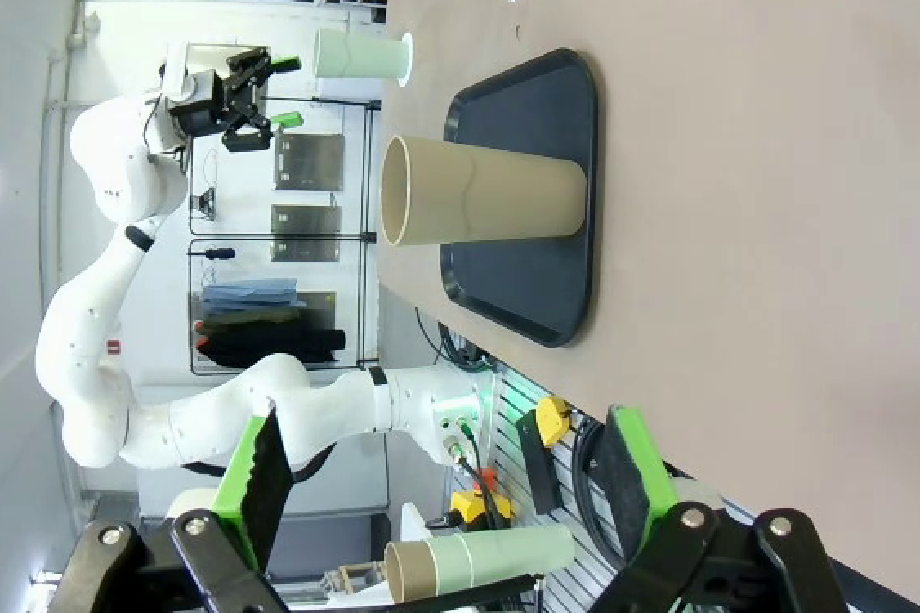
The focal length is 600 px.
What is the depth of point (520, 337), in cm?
59.2
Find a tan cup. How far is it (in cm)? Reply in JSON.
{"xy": [448, 193], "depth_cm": 42.7}
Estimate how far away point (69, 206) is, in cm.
385.0
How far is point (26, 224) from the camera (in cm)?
331.6
